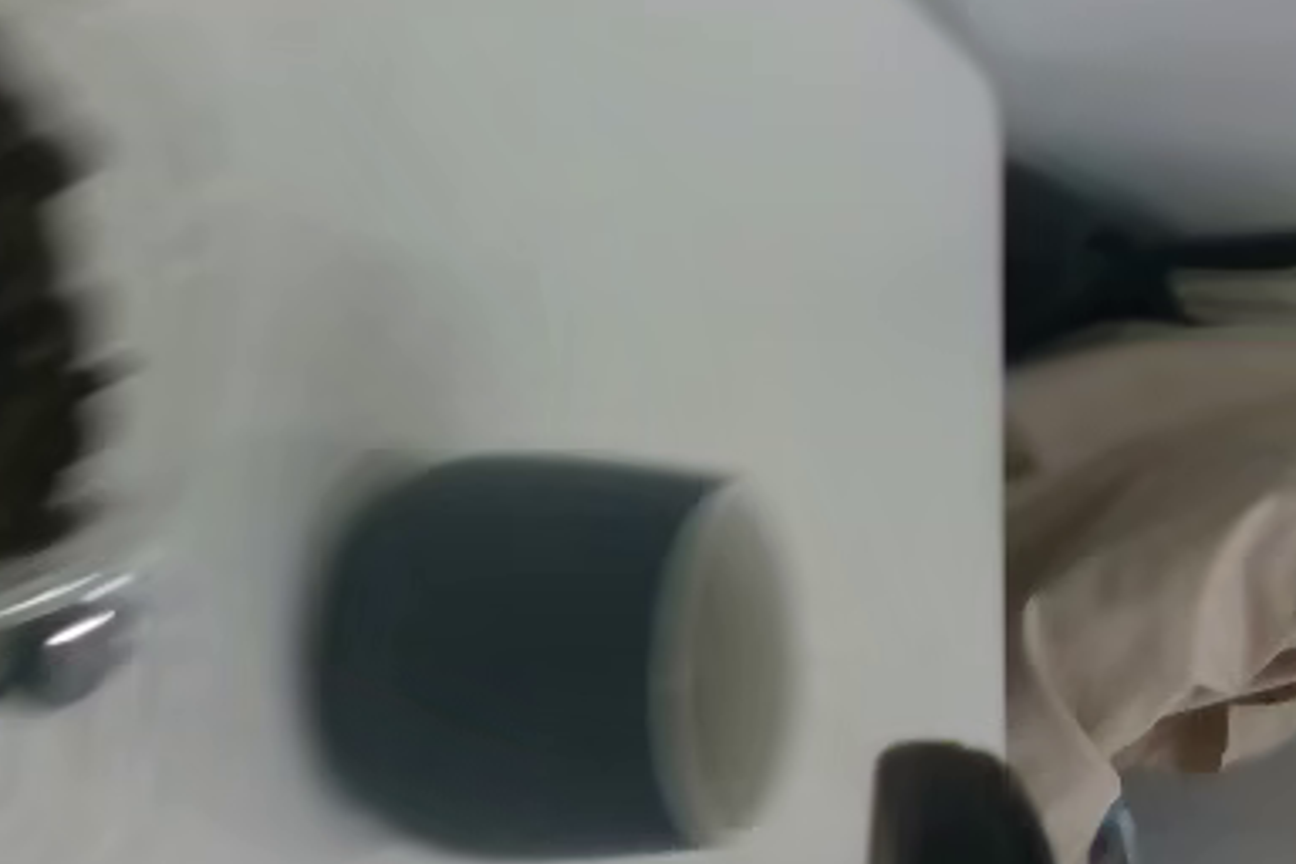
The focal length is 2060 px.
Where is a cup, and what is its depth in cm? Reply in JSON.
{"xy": [548, 632], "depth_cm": 43.4}
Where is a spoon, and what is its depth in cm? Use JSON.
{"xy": [52, 656], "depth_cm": 38.2}
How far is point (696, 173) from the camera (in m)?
0.664
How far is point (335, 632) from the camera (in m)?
0.462
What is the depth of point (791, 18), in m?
0.744
